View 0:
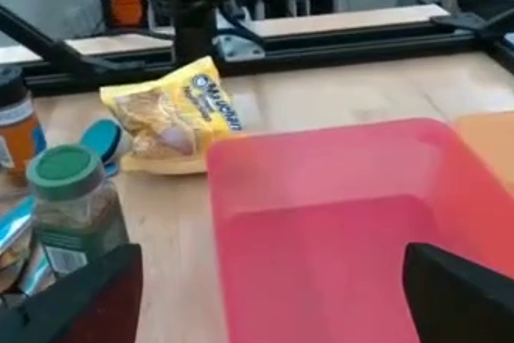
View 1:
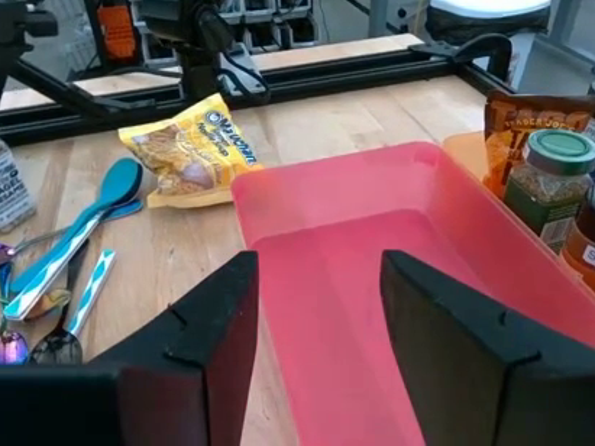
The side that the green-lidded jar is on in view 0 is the left.
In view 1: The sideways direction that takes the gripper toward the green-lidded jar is right.
